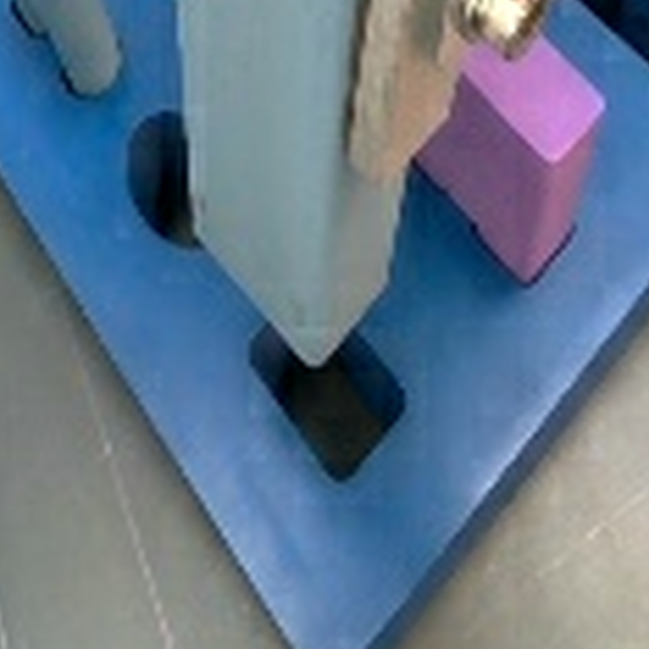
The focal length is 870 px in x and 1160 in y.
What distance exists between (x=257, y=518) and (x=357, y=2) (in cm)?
14.9

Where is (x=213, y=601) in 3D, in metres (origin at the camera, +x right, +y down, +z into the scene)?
(-0.037, 0.068, 0.294)

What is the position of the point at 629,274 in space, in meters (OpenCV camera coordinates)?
(0.088, -0.012, 0.264)

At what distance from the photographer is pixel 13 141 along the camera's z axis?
0.296 metres

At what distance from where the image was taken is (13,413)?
1.046ft

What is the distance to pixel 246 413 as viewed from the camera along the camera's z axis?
26.0 centimetres

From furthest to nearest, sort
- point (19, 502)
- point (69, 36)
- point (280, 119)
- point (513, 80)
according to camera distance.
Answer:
1. point (19, 502)
2. point (69, 36)
3. point (513, 80)
4. point (280, 119)

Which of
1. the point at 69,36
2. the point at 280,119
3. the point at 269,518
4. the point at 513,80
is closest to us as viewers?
the point at 280,119

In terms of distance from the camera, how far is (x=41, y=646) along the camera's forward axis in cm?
29.3

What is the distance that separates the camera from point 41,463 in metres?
0.313

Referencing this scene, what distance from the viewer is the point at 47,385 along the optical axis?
321 mm

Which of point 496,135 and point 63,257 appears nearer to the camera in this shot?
point 496,135

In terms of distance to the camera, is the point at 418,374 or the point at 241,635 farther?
the point at 241,635

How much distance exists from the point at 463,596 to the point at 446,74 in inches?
7.11

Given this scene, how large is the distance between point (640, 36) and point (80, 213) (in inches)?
7.82

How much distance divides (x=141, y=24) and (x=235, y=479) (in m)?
0.133

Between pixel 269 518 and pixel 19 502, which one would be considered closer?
pixel 269 518

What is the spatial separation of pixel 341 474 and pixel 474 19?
7.70 inches

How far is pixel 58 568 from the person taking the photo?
11.83 inches

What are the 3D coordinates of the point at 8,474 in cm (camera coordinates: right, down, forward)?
(-11.5, 4.1, 31.2)

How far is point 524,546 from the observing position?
292mm

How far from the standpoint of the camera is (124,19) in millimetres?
308

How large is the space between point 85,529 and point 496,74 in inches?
7.13
